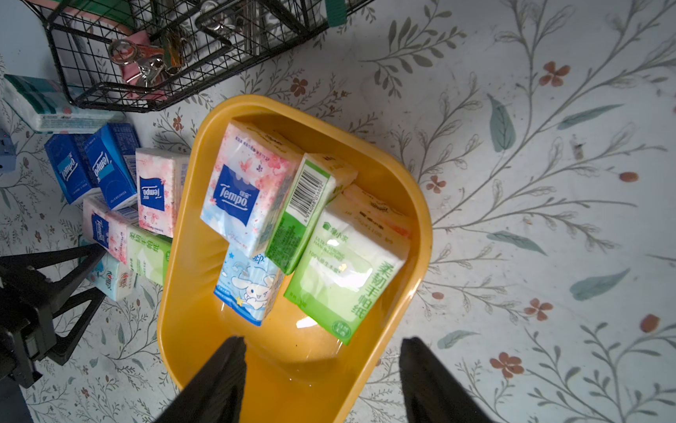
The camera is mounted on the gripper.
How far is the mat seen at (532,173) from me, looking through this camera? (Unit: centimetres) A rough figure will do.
18 cm
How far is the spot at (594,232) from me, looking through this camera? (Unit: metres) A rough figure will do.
0.18 m
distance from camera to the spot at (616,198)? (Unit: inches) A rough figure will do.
7 in
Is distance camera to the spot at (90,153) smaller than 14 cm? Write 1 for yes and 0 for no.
0
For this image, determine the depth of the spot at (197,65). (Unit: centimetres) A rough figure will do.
20 cm
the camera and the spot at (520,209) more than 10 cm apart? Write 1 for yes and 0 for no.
1
